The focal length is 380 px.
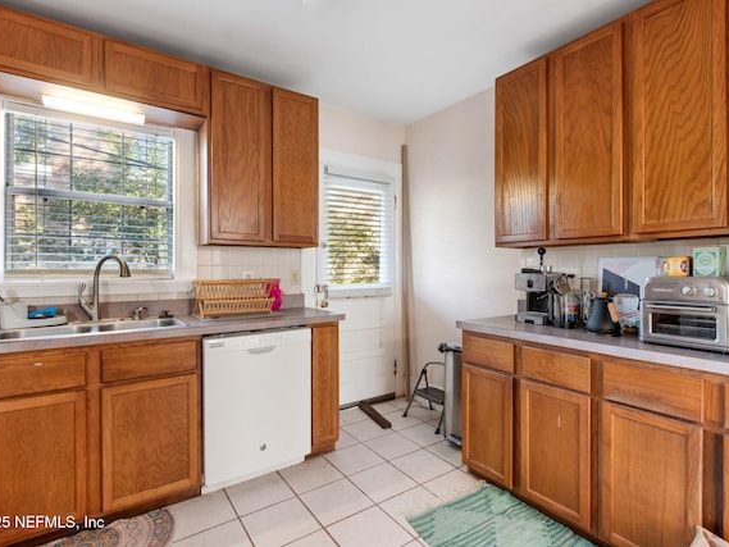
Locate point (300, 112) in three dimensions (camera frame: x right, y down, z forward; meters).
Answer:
(-0.45, -1.15, 2.70)

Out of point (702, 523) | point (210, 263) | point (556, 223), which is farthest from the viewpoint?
point (210, 263)

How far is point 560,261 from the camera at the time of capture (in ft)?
8.10

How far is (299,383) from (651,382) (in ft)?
5.99

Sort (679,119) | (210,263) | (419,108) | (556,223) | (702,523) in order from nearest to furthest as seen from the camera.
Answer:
(702,523) → (679,119) → (556,223) → (210,263) → (419,108)

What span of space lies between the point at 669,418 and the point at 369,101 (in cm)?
289

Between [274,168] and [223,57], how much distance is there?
77 centimetres

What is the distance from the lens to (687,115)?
64.8 inches

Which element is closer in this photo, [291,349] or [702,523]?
[702,523]

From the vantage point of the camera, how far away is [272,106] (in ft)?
8.51

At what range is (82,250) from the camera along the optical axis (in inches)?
92.4

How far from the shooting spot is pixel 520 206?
235 cm

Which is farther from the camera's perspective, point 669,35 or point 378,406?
point 378,406

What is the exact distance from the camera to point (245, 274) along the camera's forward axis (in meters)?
2.82

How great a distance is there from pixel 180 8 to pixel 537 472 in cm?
306

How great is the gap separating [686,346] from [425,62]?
2.22m

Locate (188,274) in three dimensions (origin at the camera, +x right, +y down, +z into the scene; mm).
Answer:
(-1203, 8, 2621)

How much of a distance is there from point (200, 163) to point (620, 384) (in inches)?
107

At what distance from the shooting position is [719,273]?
161 centimetres

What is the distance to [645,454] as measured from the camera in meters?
1.53

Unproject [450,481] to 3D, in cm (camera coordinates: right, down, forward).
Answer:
(51, 124, 225)

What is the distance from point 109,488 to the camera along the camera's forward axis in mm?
1860

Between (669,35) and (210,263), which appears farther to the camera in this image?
(210,263)
